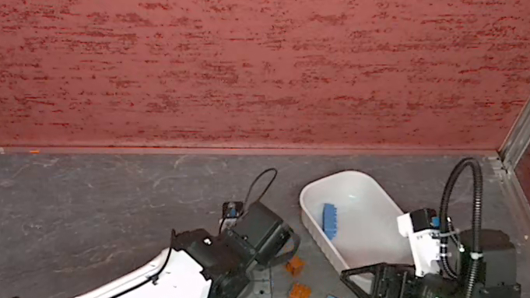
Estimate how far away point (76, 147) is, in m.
1.277
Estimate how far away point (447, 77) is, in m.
1.132
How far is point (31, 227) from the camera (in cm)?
111.4
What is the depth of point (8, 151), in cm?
127.0
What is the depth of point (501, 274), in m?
0.662
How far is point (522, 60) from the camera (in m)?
1.111
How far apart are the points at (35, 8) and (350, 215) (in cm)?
72.0
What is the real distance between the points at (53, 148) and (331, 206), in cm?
63.7
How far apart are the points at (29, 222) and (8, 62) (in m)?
0.317
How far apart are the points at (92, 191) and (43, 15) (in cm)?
35.8
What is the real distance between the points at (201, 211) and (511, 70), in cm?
68.2
